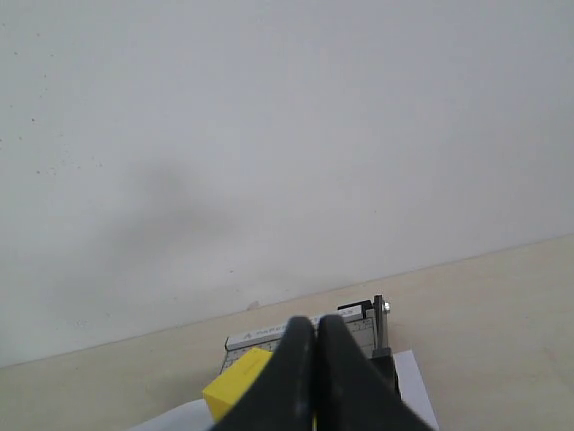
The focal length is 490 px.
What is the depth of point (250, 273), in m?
0.713
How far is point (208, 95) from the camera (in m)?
0.615
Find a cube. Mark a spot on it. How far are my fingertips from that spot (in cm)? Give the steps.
Where the fingertips would meet: pixel (316, 350), depth ≈ 12.0 cm
Cube: pixel (234, 385), depth ≈ 39.6 cm
Forward = object depth - fingertip depth = 39.6 - 12.0 = 27.6 cm
Right of the fingertips ≈ -6.7 cm
Down from the fingertips ≈ 10.1 cm
Total distance = sqrt(forward^2 + right^2 + down^2) = sqrt(27.6^2 + (-6.7)^2 + 10.1^2) = 30.1 cm
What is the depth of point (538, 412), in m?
0.408
